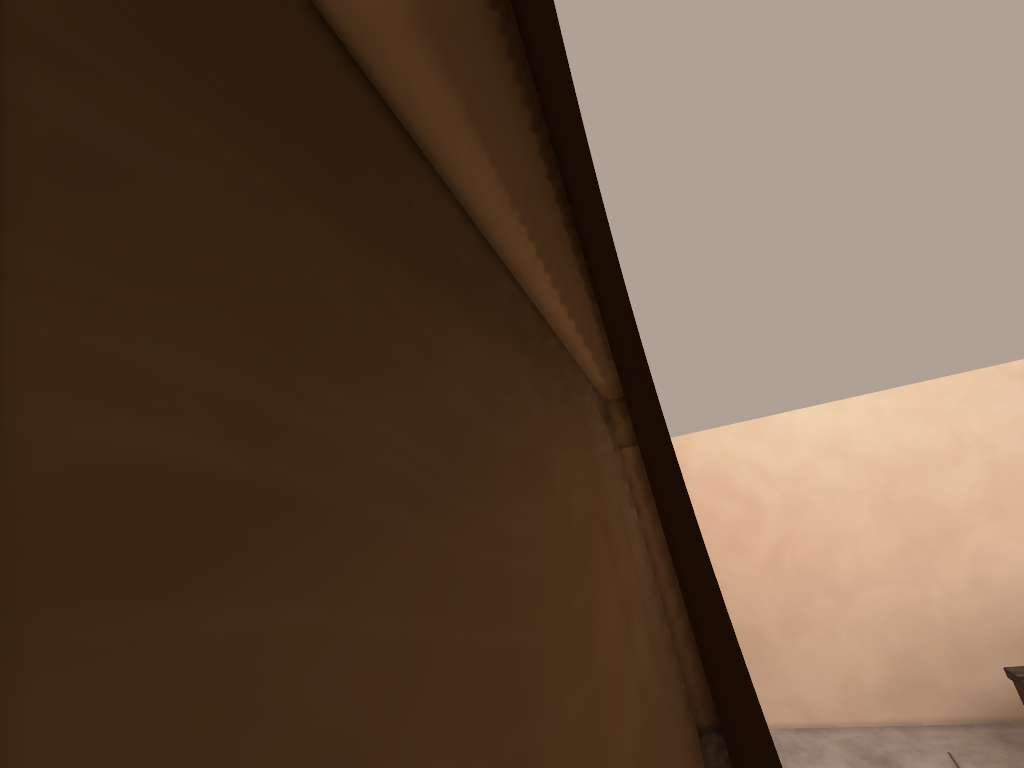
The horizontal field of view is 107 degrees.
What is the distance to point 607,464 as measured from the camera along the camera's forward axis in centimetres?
167.0

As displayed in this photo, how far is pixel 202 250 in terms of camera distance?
0.160 m

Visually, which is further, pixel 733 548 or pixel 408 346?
pixel 733 548

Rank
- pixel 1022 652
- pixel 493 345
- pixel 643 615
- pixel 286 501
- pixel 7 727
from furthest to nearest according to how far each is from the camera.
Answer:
pixel 1022 652 > pixel 643 615 > pixel 493 345 > pixel 286 501 > pixel 7 727

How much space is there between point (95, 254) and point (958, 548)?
12.056ft

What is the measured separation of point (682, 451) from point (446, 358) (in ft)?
9.286

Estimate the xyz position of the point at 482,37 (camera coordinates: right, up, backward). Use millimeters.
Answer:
(-28, 330, -358)

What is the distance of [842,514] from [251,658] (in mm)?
3313

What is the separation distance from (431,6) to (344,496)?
0.408 meters

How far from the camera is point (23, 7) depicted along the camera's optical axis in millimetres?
124

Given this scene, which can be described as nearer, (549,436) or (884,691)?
(549,436)

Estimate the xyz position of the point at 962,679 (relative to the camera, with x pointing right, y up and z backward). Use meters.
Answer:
(2.592, -1.700, -2.167)

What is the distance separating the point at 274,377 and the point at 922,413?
352.9 centimetres

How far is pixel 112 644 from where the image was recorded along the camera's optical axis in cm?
10.4

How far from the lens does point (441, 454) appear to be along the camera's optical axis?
303 millimetres

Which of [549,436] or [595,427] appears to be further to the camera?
[595,427]

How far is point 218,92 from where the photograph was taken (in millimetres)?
191

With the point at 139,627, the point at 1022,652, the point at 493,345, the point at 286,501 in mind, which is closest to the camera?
the point at 139,627

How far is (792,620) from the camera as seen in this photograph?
8.039ft

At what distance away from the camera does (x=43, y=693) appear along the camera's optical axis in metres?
0.091

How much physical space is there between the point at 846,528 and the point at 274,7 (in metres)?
3.401

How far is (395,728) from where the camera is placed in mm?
186

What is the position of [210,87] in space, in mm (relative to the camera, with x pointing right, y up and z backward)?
(-150, 147, -187)
